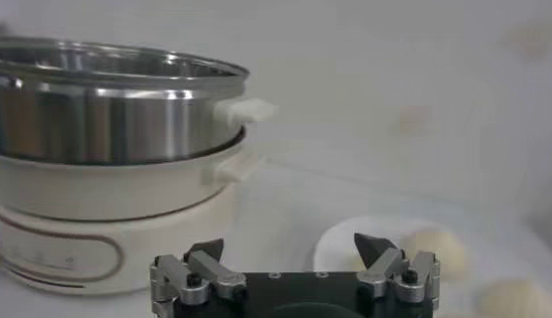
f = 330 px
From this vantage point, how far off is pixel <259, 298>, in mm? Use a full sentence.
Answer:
Seen from the camera, pixel <259, 298> lies at a depth of 146 mm.
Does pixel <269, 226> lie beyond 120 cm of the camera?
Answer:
No
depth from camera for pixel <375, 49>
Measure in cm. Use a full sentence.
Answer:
The z-distance from the camera to pixel <375, 49> is 59.3 cm.
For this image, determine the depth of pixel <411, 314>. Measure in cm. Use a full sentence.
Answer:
The camera sees pixel <411, 314> at a depth of 13.8 cm.
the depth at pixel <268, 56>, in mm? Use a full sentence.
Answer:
Pixel <268, 56> lies at roughly 664 mm from the camera.
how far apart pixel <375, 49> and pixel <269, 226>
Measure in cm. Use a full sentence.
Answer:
Pixel <375, 49> and pixel <269, 226> sit about 36.7 cm from each other.
